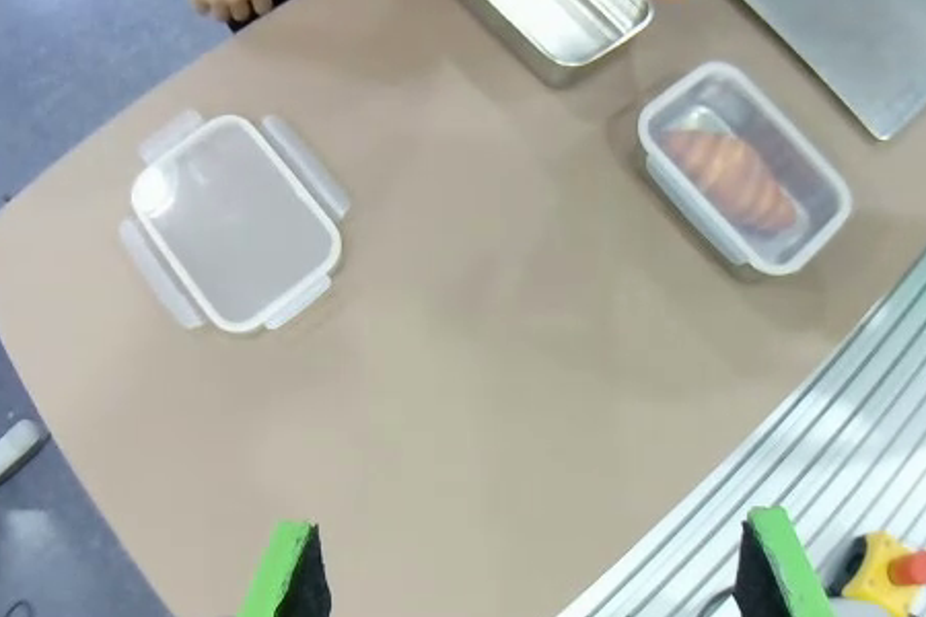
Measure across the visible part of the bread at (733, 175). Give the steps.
Actual size ≈ 12.8 cm
Endpoints: (691, 130), (783, 230)
Size in pixels = √((783 − 691)² + (230 − 130)²) = 136 px
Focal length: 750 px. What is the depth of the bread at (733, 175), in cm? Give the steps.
Distance from the camera = focal length × actual size / size in pixels = 750 × 12.8 / 136 = 70.6 cm
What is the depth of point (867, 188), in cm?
70.9
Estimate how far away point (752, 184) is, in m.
0.662
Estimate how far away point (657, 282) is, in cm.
64.7
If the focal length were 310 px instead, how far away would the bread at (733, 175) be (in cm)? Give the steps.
Distance from the camera = focal length × actual size / size in pixels = 310 × 12.8 / 136 = 29.2 cm
